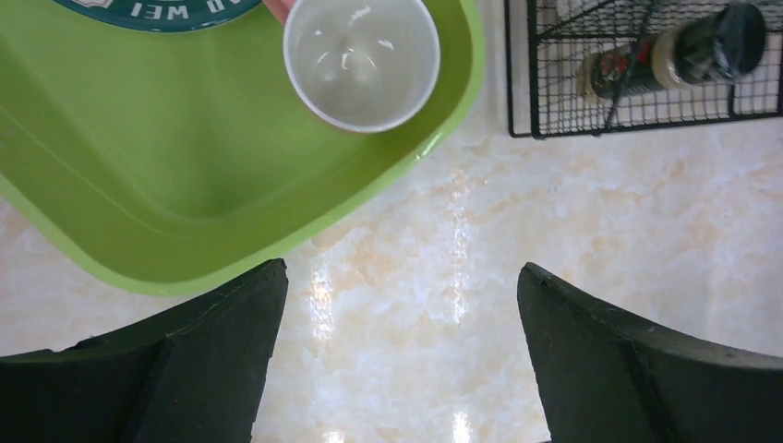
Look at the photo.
How far left/right must the TCP travel to sit in line with the pale cup at (361, 57)? Tell me briefly.
Close to 1.1 inches to the left.
The pale cup at (361, 57) — how far ahead of the fingertips along the approach axis? Tell me briefly.
8.3 inches forward.
